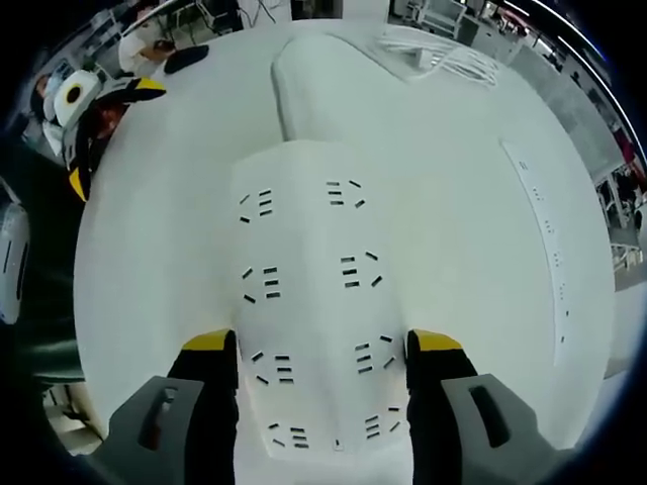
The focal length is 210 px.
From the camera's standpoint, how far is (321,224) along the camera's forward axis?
0.367 feet

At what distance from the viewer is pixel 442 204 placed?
0.483 feet

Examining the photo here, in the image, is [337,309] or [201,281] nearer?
[337,309]

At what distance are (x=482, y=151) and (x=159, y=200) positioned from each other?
329 mm

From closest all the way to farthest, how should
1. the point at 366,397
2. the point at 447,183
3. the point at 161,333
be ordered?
the point at 366,397, the point at 161,333, the point at 447,183

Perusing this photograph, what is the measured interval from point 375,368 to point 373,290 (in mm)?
42

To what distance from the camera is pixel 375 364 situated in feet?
0.31

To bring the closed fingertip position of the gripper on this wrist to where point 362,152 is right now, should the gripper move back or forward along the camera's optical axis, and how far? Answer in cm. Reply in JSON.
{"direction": "forward", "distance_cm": 3.2}

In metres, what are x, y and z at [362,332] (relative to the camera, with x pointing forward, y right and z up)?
(0.098, 0.020, -0.045)

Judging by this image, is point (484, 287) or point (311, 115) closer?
point (484, 287)

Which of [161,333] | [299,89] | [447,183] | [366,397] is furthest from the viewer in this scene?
[299,89]

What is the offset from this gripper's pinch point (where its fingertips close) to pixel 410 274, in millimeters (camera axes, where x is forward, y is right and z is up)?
(5, 47, 34)

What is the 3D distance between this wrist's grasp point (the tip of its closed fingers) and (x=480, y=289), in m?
0.11

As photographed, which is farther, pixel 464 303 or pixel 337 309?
pixel 464 303

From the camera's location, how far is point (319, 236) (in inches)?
4.34

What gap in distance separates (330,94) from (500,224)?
21.0 cm

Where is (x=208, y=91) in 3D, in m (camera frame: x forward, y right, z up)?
(0.198, -0.149, 0.197)

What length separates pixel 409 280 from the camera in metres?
0.13

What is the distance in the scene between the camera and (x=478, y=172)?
0.520 feet

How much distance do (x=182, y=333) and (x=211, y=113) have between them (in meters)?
0.22

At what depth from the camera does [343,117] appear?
0.565 ft

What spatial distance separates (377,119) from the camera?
172 millimetres

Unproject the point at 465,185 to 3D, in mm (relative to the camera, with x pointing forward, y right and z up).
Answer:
(153, 126, 50)

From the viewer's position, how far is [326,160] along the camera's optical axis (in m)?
0.13

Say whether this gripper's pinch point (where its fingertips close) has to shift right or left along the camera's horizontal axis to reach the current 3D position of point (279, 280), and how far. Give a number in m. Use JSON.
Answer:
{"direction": "left", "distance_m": 0.033}

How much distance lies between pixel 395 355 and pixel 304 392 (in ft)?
0.17

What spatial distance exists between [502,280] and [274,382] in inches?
7.25
